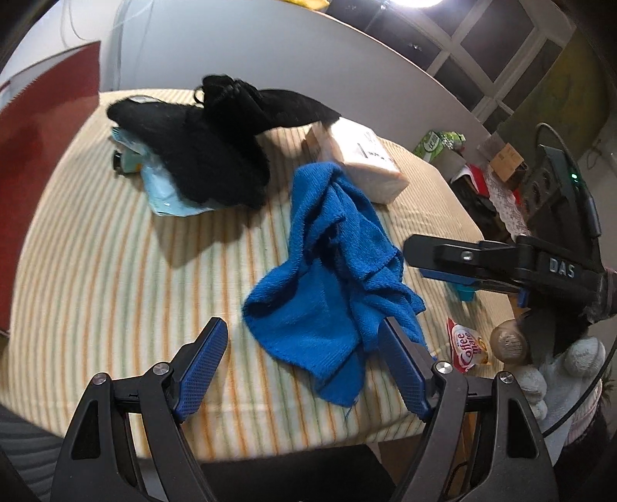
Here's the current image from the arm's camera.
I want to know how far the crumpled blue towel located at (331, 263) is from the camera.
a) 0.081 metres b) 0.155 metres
b
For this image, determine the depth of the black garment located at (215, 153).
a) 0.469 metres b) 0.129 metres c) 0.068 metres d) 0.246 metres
b
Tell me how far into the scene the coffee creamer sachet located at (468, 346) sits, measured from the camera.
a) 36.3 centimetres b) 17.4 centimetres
b
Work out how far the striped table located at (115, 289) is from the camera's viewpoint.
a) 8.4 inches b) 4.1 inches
b
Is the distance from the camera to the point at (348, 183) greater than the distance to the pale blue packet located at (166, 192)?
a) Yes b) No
a
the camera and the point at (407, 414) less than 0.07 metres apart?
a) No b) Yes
a
